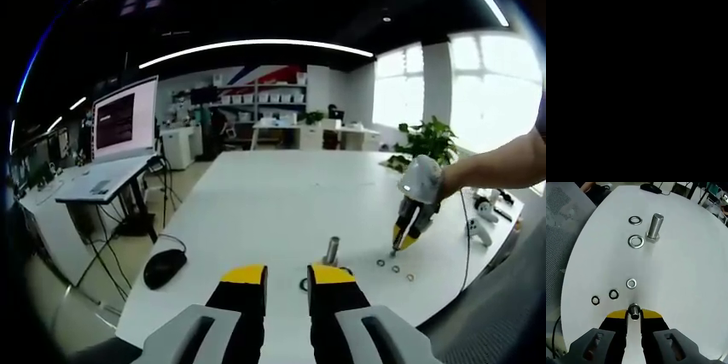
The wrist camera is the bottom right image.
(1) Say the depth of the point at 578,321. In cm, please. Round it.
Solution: 13
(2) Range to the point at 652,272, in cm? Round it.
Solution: 16
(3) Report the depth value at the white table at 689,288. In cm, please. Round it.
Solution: 16
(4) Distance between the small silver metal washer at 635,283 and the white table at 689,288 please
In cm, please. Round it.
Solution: 12
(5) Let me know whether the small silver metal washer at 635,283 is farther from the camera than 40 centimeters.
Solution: no
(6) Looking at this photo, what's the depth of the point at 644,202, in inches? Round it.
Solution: 9
